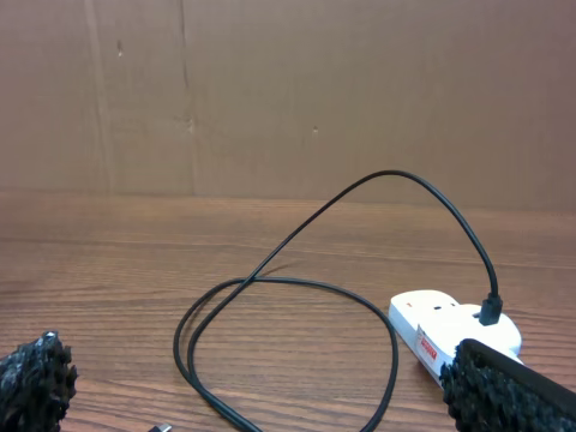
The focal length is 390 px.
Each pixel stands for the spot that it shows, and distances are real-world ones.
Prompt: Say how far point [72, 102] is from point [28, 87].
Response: 0.072 meters

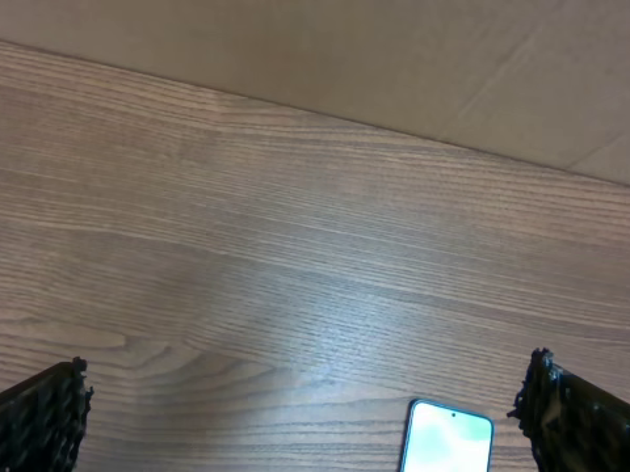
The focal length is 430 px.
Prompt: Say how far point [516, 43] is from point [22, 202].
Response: 0.436 meters

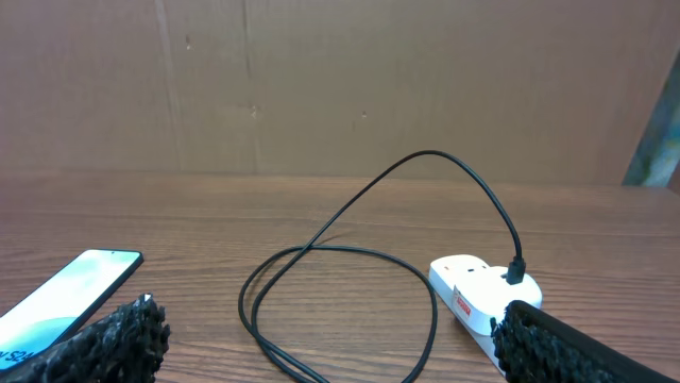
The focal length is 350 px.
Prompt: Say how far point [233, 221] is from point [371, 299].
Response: 0.239 meters

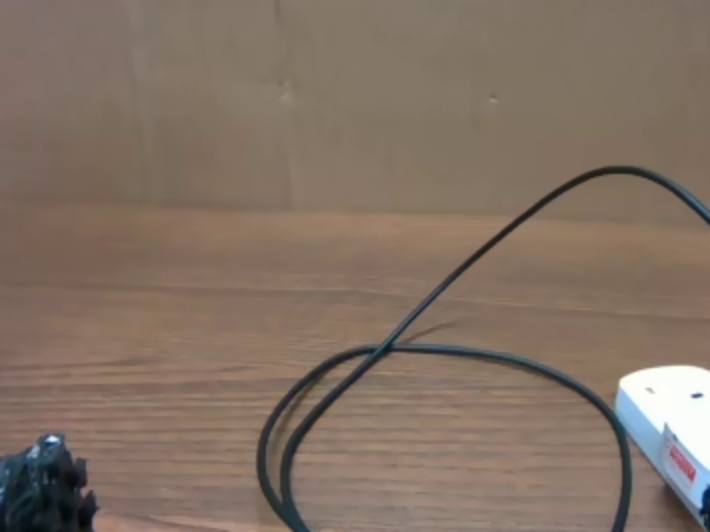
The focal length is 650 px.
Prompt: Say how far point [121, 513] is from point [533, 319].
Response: 0.287 meters

